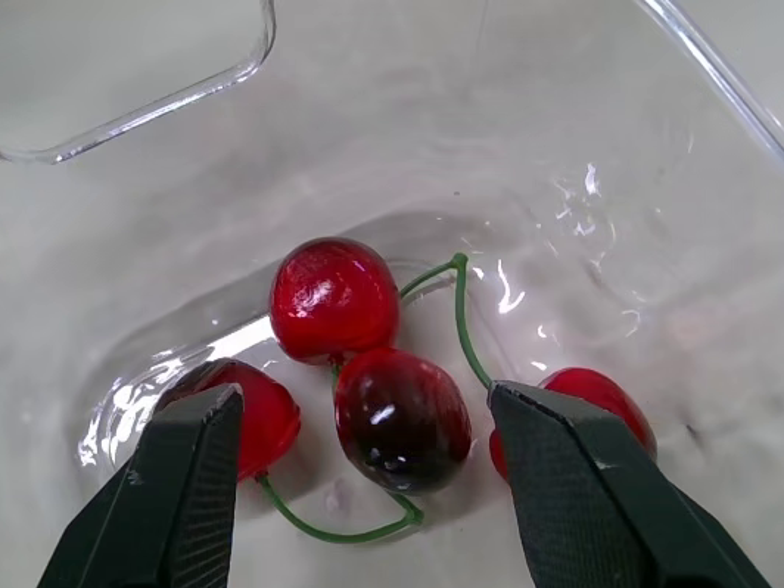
the glossy red cherry at pixel (401, 416) width - 0.03 meters
